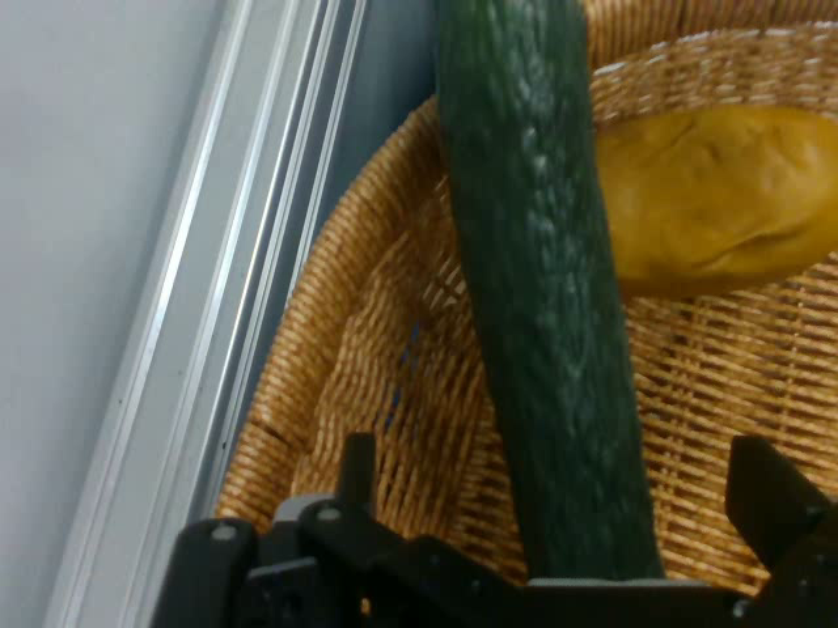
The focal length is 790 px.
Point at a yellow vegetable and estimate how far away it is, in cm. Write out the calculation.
Pixel: (723, 195)
Opposite edges: (713, 109), (736, 288)
Apparent size = √((736 − 713)² + (288 − 109)²) = 180 px
True size ≈ 5.1 cm
Distance from the camera = focal length × true size ÷ apparent size = 790 × 5.1 ÷ 180 = 22.4 cm
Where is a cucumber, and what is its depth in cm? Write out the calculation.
Pixel: (516, 121)
Opposite edges: (472, 300), (616, 280)
Apparent size = √((616 − 472)² + (300 − 280)²) = 145 px
True size ≈ 3.5 cm
Distance from the camera = focal length × true size ÷ apparent size = 790 × 3.5 ÷ 145 = 19.1 cm
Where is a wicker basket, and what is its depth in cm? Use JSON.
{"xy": [376, 352], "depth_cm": 23.6}
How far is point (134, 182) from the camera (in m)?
0.379
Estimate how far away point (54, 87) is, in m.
0.338
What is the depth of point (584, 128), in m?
0.191
